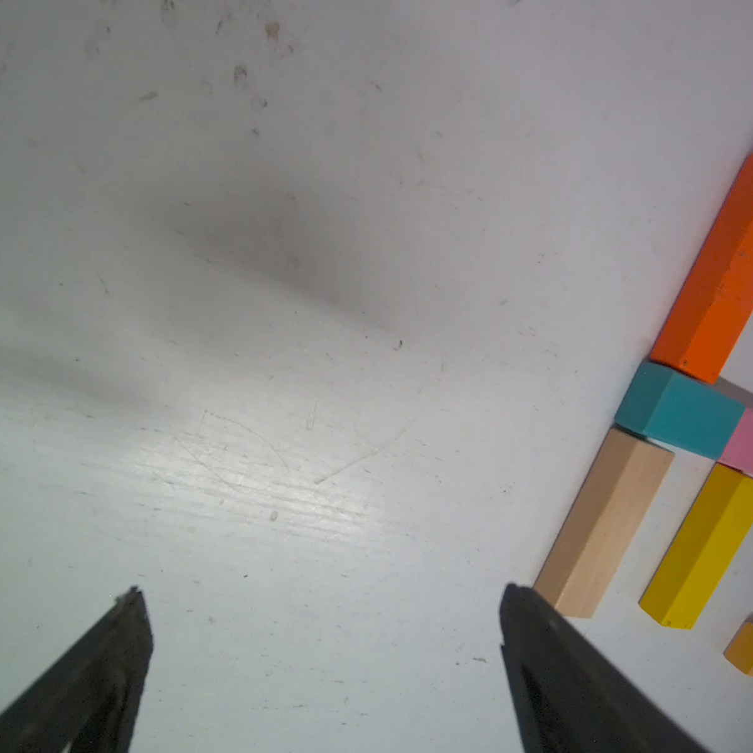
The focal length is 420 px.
<question>How much length does the short yellow block at pixel (730, 500) have?</question>
<answer>about 8.8 cm</answer>
<question>Quick one: is the short yellow block at pixel (730, 500) under 2 cm wide? Yes or no?</question>
<answer>no</answer>
<question>How far is the short yellow block at pixel (730, 500) from me, looking through this camera?</question>
<answer>about 22.0 cm</answer>
